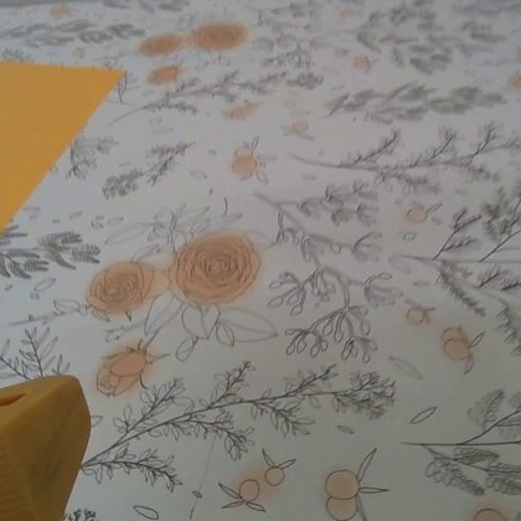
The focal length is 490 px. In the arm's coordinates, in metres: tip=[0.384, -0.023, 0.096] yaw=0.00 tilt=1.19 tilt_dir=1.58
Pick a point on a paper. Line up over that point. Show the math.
Paper: at (3, 118)
Going straight down, the gripper lands at: (336, 501)
Offset right in the image ≈ -0.197 m
Offset up in the image ≈ 0.205 m
Image right, in the arm's axes = (cos(yaw), sin(yaw)) = (cos(0.00), sin(0.00)) = (1.000, 0.000)
Image up, in the arm's axes = (-sin(yaw), cos(yaw)) = (0.000, 1.000)
Move = offset right · image right + offset up · image up = -0.197 · (1.000, 0.000) + 0.205 · (0.000, 1.000) = (-0.197, 0.205) m
Target = tip + move = (0.384, -0.023) + (-0.197, 0.205) = (0.187, 0.182) m
Distance to move = √((-0.197)² + 0.205²) = 0.284 m
Lined up already (within 0.02 m)? 0.284 ≥ 0.02, so no
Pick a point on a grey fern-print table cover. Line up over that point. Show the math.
Grey fern-print table cover: at (328, 261)
Going straight down, the gripper lands at: (336, 501)
Offset right in the image ≈ -0.002 m
Offset up in the image ≈ 0.096 m
Image right, in the arm's axes = (cos(yaw), sin(yaw)) = (cos(0.00), sin(0.00)) = (1.000, 0.000)
Image up, in the arm's axes = (-sin(yaw), cos(yaw)) = (0.000, 1.000)
Move = offset right · image right + offset up · image up = -0.002 · (1.000, 0.000) + 0.096 · (0.000, 1.000) = (-0.002, 0.096) m
Target = tip + move = (0.384, -0.023) + (-0.002, 0.096) = (0.382, 0.073) m
Distance to move = √((-0.002)² + 0.096²) = 0.096 m
Lined up already (within 0.02 m)? 0.096 ≥ 0.02, so no
